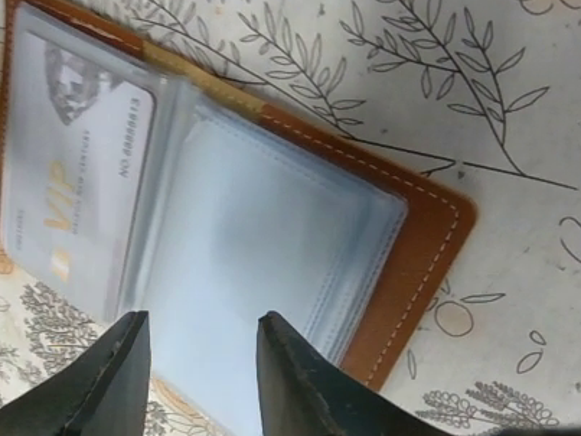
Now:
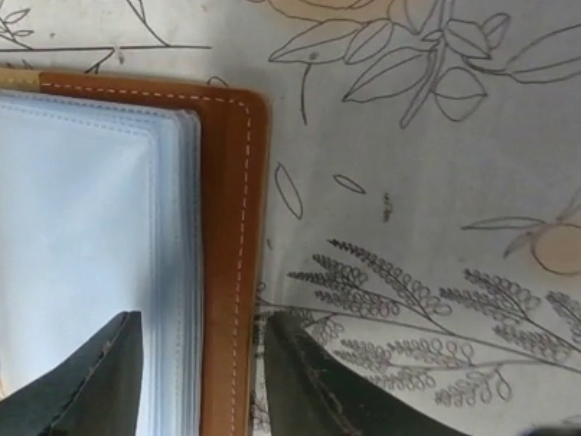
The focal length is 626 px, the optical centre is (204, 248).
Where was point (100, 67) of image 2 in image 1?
[431, 174]
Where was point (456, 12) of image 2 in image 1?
out of view
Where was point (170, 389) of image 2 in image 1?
out of view
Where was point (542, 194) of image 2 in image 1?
out of view
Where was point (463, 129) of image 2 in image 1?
out of view
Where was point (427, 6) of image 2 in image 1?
out of view
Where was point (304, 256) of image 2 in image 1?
out of view
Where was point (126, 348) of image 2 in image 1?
on the gripper
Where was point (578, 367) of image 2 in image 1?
out of view
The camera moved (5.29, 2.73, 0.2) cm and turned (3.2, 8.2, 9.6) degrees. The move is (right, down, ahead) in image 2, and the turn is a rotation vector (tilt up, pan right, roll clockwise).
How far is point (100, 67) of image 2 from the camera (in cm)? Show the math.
Same point in image 1: (431, 174)
Lens distortion: small
Corrected for the turn = (431, 174) rotated by (-3.2, -8.2, -9.6) degrees = (322, 183)
Parallax in x = 322 - 100 = 222 px
Pixels from centre = 322 - 204 = 118 px
Depth = (focal length * move right - pixels from centre * move ahead) / parallax = (626 * 5.29 - 118 * 0.2) / 222 = (3311.54 - 23.6) / 222 = 3287.94 / 222 = 14.8 cm
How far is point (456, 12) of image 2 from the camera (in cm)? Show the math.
Same point in image 1: out of view, so can't triangulate
Estimated depth: about 11.0 cm
